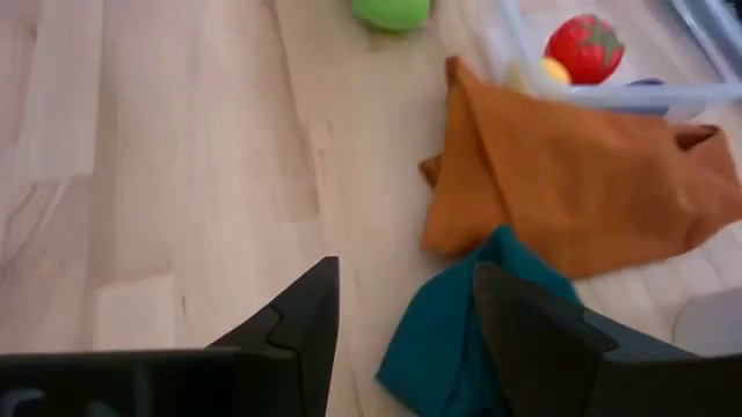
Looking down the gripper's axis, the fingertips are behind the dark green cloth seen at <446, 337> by 6 cm.
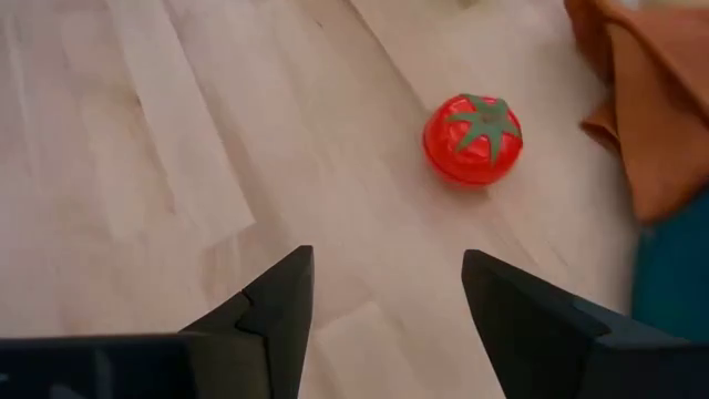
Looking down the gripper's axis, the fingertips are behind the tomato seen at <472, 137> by 9 cm.
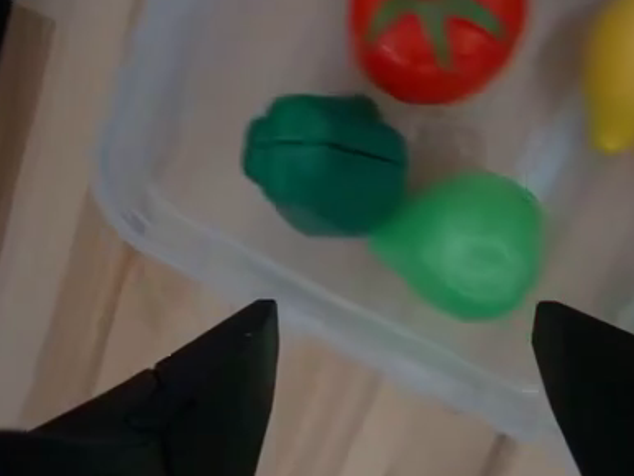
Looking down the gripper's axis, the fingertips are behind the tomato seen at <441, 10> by 6 cm.
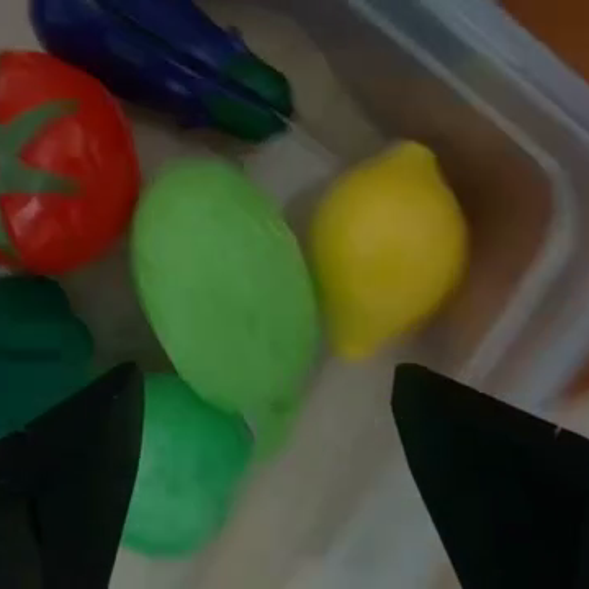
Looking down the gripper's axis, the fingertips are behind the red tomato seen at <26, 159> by 2 cm.
